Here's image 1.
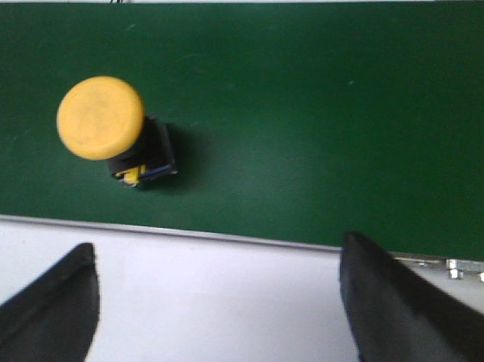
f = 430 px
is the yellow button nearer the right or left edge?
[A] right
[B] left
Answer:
[B]
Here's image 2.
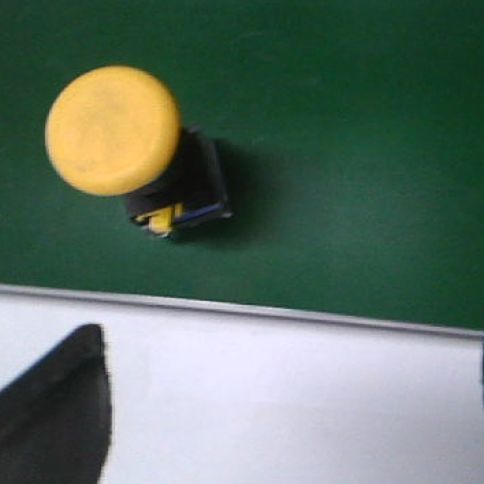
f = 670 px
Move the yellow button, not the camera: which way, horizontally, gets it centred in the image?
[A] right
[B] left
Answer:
[A]
